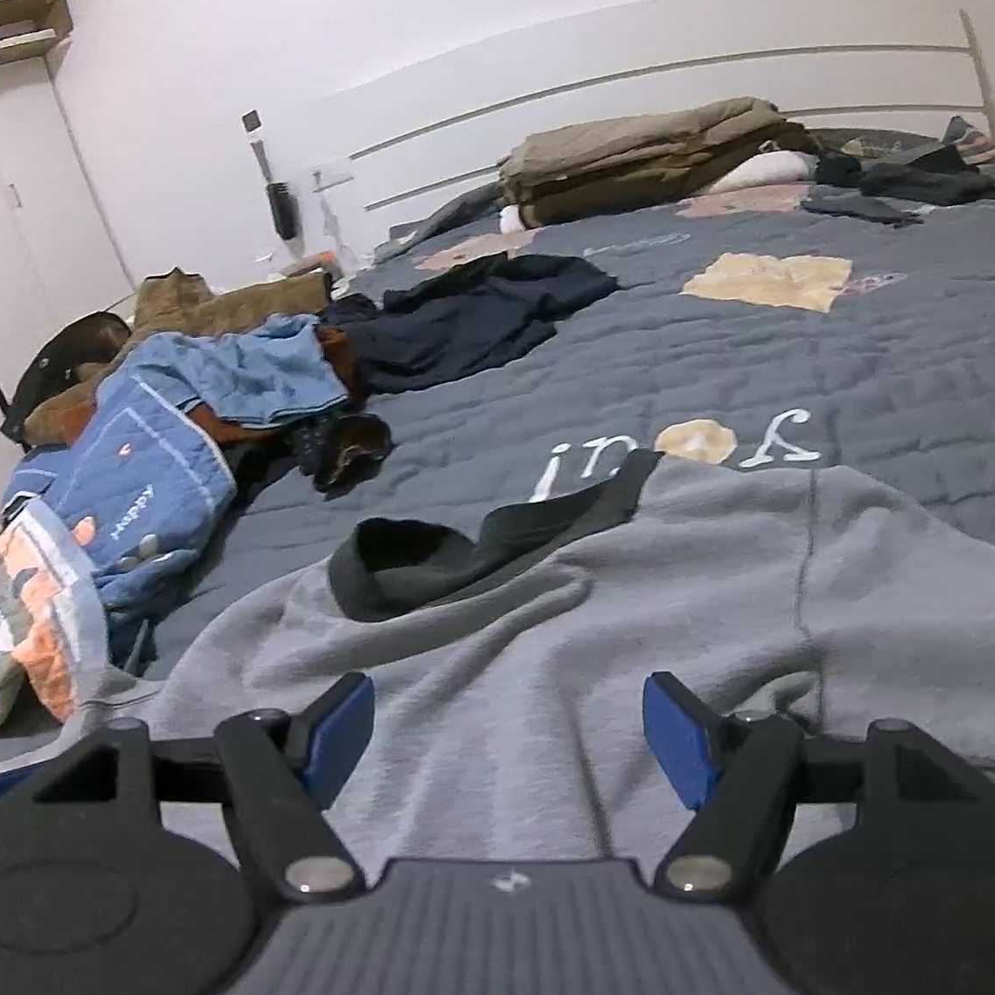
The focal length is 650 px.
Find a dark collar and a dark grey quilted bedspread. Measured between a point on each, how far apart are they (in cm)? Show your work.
Dark collar: at (388, 570), depth ≈ 37.4 cm
Dark grey quilted bedspread: at (949, 378), depth ≈ 40.4 cm
Gap across the image ≈ 43.2 cm
Depth gap = 40.4 - 37.4 = 3.0 cm
Total distance = √(gap across the image² + depth gap²) = √(43.2² + 3.0²) = 43.3 cm
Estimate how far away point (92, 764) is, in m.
0.072
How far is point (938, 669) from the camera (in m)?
0.215
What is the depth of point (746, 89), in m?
1.228
